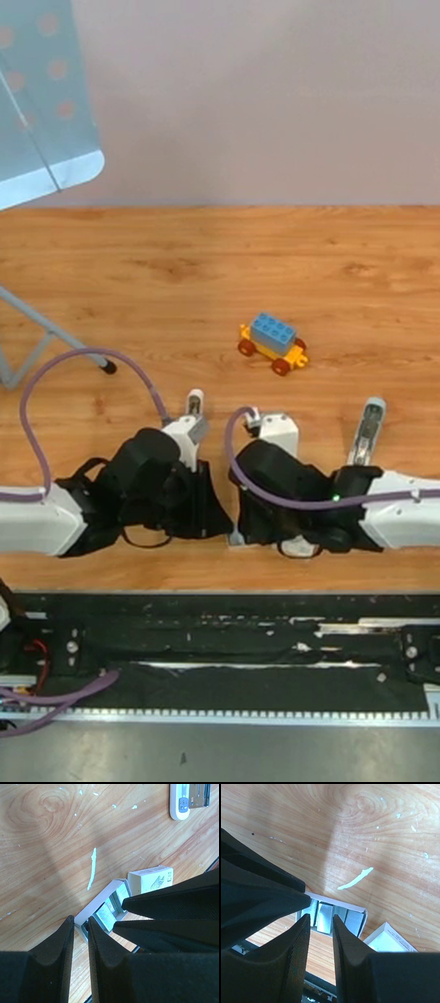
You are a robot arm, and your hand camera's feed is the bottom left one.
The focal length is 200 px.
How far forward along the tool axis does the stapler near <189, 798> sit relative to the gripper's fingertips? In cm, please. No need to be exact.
12 centimeters
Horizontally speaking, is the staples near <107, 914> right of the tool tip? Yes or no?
yes
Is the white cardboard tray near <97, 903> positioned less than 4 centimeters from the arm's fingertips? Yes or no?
yes
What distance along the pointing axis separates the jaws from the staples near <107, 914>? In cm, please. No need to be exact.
1 centimeter
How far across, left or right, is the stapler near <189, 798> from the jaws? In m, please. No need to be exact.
right by 0.11 meters
